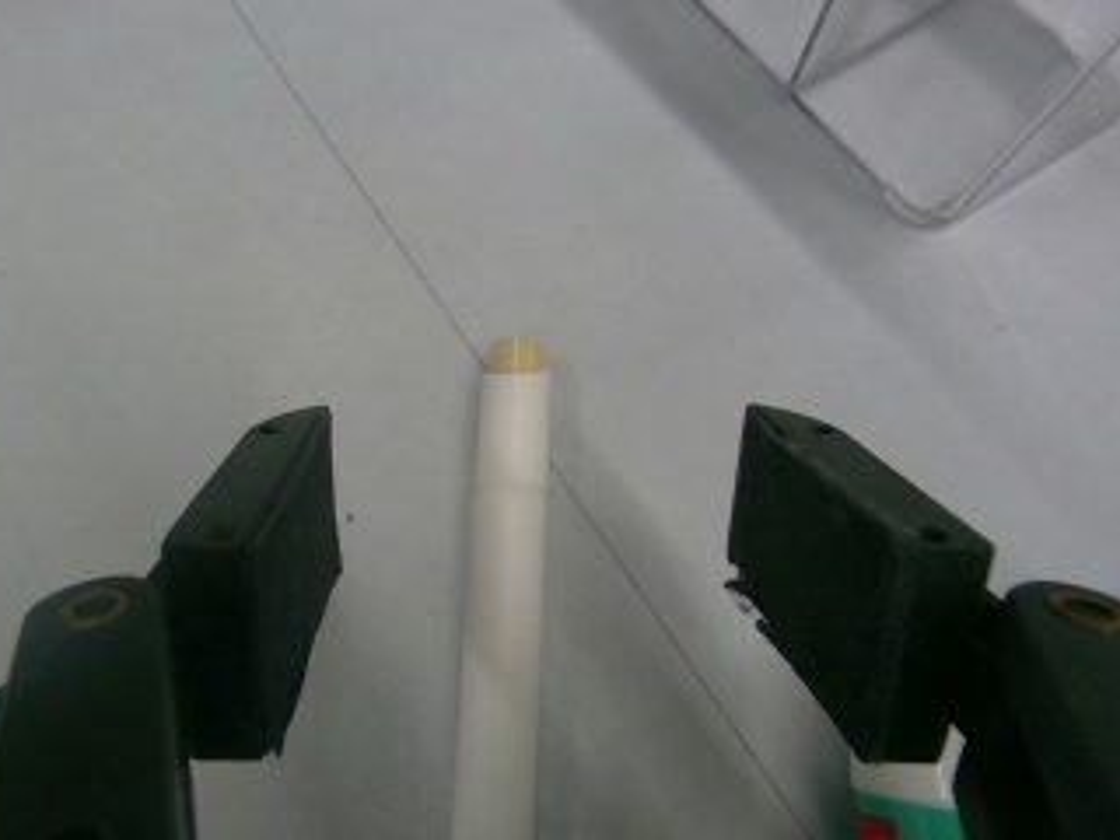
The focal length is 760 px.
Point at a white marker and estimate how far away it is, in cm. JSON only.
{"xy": [509, 579], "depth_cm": 12.5}
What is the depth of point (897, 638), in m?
0.070
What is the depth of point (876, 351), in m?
0.144
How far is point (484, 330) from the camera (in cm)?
15.1
